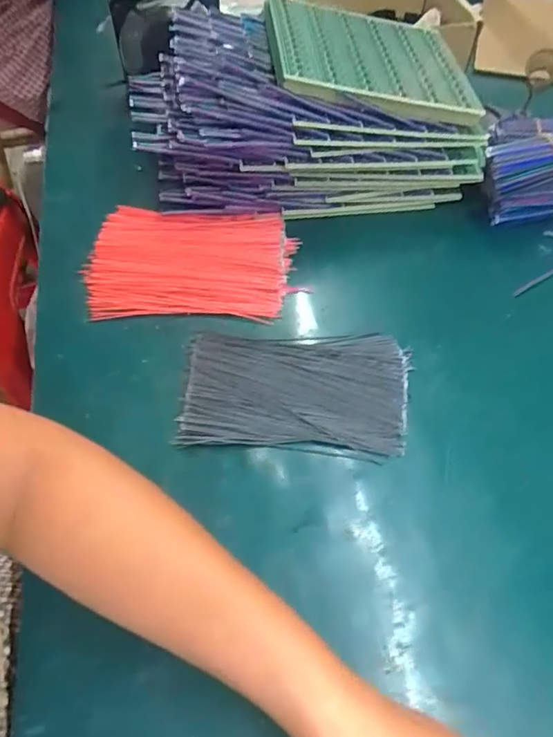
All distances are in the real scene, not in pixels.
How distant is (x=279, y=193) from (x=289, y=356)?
0.619 feet

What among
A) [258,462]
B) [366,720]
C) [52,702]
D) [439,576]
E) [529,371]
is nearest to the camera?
[366,720]

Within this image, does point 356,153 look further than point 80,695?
Yes

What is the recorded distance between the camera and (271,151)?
498 mm

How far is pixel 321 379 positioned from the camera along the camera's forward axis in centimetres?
44.9

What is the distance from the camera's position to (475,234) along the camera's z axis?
58.2 cm

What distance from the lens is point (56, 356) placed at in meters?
0.473

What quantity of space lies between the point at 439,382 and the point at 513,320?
0.106m

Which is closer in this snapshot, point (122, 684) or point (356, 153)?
point (122, 684)

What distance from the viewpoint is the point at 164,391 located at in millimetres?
455

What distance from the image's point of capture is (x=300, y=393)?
1.454 ft

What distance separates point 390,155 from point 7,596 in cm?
51.9

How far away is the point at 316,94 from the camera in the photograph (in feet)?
1.543

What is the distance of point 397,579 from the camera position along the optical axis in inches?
15.02

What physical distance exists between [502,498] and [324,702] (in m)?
0.228

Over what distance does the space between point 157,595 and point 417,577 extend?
19.3 centimetres

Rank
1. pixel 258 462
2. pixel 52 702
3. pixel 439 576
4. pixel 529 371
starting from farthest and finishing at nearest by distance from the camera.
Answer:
pixel 529 371 > pixel 258 462 > pixel 439 576 > pixel 52 702

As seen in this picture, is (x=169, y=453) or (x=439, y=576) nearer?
(x=439, y=576)

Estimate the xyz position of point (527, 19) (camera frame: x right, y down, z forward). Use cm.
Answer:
(37.2, -51.8, 80.6)

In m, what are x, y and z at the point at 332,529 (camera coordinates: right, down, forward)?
(0.041, 0.118, 0.398)

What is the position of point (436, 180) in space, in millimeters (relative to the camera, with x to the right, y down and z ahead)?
(163, -191, 554)

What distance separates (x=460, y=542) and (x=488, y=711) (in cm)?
10.5

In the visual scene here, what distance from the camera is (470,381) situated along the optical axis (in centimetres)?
47.2
